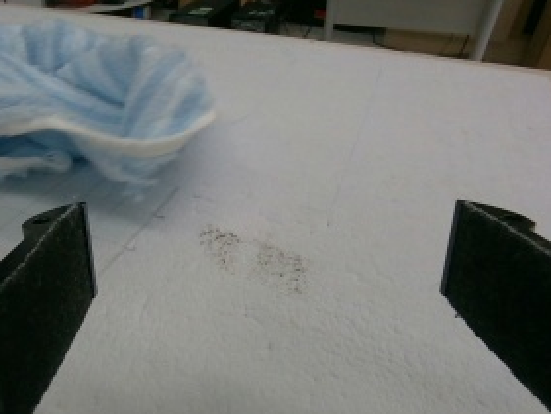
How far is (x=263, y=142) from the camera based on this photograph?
0.255 metres

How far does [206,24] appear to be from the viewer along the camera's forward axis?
1.607 metres

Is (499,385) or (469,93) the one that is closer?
(499,385)

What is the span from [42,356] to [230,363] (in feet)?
0.256

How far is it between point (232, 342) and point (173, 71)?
0.441 ft

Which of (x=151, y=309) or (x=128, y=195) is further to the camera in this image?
(x=128, y=195)

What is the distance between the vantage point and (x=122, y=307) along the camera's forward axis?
0.499 feet

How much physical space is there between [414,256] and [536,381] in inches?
4.27

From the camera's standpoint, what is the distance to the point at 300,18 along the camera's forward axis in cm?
209.5

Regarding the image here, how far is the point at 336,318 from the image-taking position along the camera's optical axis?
6.12 inches

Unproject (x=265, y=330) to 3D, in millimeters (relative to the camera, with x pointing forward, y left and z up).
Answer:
(149, 4, -43)

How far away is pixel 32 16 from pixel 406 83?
419 mm

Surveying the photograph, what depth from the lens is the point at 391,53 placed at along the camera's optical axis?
0.385 m

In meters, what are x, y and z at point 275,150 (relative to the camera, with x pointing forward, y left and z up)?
(0.248, 0.001, 0.033)

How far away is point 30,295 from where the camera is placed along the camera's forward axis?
6.6 cm

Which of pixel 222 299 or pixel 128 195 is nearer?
pixel 222 299

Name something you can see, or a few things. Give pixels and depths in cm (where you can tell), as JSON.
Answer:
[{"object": "dark speckled stain", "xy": [253, 254], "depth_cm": 18.0}, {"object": "towel", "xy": [14, 81]}]

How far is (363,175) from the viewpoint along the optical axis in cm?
23.1
